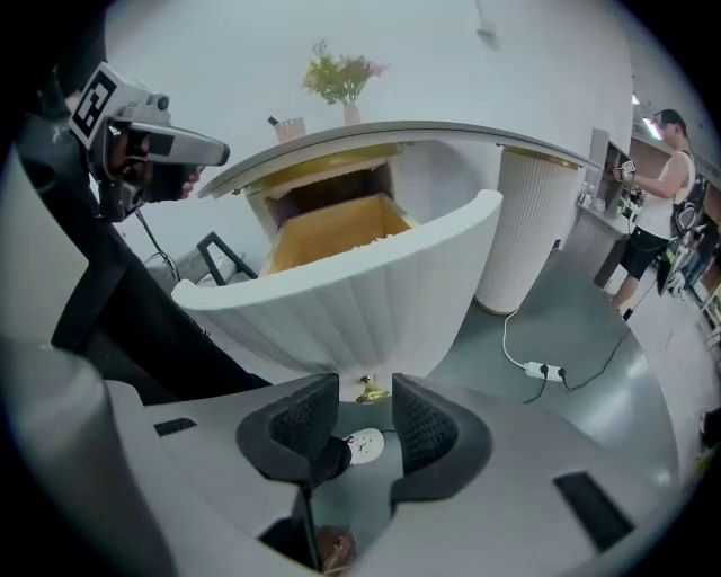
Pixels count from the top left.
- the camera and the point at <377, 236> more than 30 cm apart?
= Yep.
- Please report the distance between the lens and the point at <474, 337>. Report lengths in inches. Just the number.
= 28.5
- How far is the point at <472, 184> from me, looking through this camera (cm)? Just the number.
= 70.3
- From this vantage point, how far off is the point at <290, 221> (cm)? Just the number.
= 32.7
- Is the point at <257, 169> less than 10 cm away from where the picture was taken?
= Nope.
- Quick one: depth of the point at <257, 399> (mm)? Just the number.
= 63
